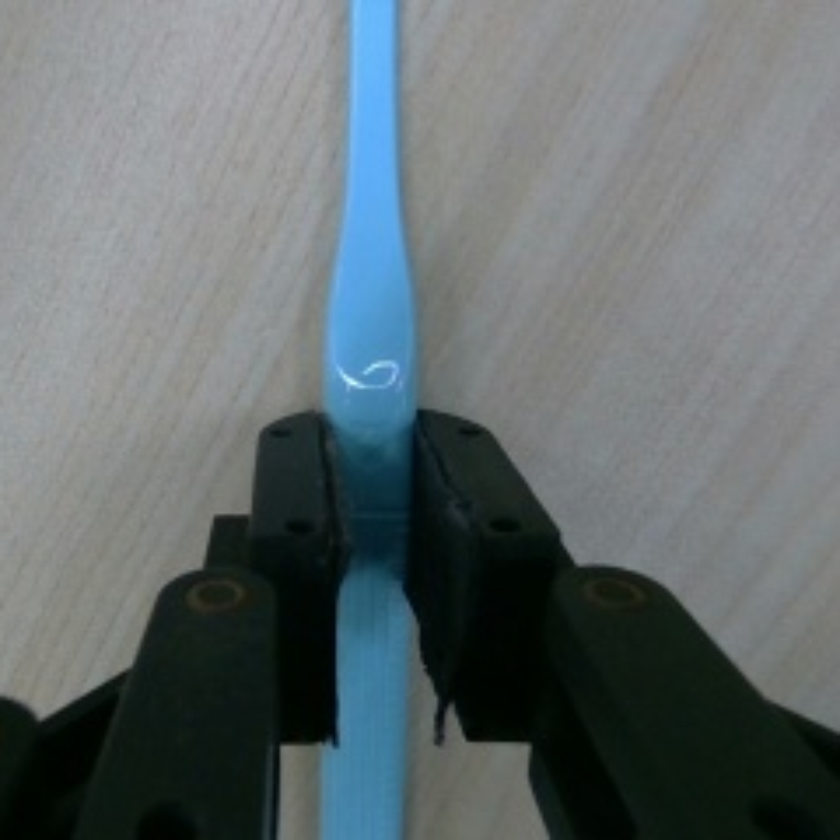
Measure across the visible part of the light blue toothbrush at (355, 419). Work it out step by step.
Physical span ≈ 1.0 cm
Endpoints: (326, 419), (410, 420)
Span in the image = sqrt((410 - 326)^2 + (420 - 419)^2) = 84 px
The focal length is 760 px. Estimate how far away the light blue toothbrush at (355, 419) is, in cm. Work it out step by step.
Depth = focal length * physical span / span in the image = 760 * 1.0 / 84 = 9.0 cm
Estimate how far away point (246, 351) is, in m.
0.11
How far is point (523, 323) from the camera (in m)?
0.11
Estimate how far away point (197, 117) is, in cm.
10.1
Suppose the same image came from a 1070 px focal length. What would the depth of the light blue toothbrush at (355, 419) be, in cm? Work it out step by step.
Depth = focal length * physical span / span in the image = 1070 * 1.0 / 84 = 12.7 cm
